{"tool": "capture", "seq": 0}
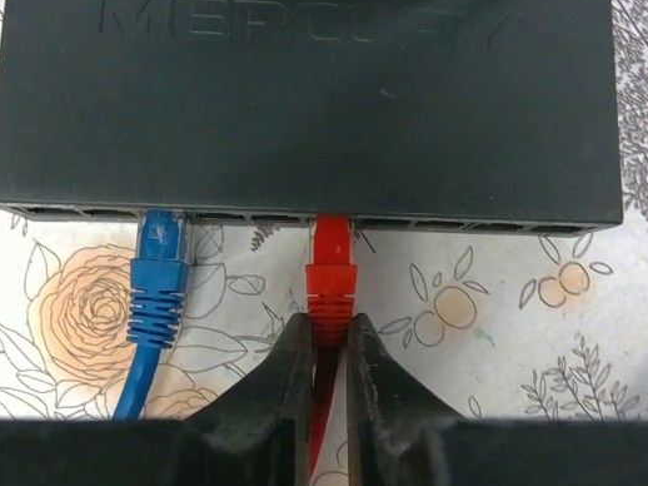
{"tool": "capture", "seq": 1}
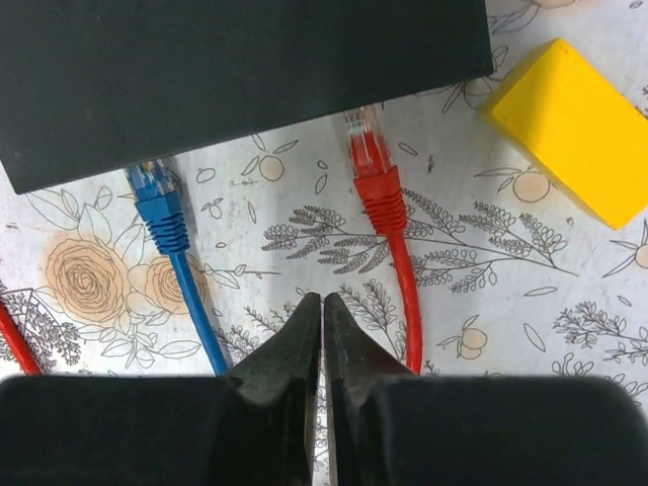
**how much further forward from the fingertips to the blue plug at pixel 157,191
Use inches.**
~1.2 inches

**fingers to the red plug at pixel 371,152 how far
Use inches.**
~2.1 inches

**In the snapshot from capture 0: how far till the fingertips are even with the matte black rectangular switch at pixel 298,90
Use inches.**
~1.4 inches

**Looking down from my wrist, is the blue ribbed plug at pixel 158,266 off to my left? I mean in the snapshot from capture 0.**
Yep

